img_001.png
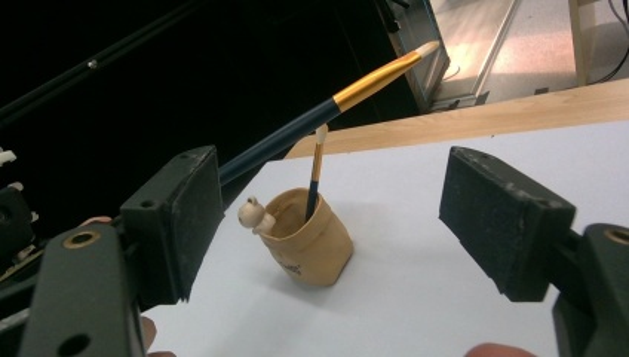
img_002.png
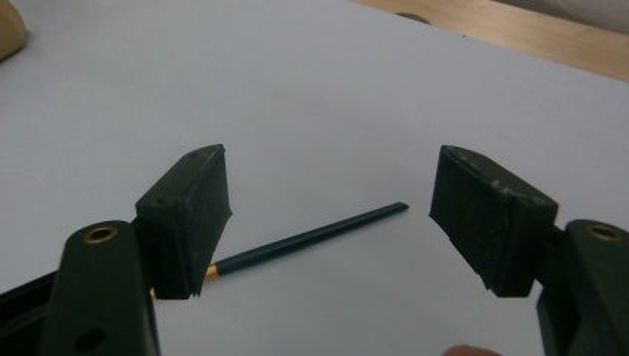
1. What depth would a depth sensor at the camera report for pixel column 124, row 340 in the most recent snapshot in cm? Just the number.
4.6
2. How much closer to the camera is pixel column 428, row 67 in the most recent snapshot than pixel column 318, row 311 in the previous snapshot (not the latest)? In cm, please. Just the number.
5.2
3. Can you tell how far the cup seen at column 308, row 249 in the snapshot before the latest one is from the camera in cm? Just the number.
28.8
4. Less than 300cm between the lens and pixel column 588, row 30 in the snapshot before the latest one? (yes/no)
Yes.
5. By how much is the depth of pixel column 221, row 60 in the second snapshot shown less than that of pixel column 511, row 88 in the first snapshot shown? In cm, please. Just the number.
132.9
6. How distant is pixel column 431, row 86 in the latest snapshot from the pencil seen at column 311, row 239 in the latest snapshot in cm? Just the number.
14.7
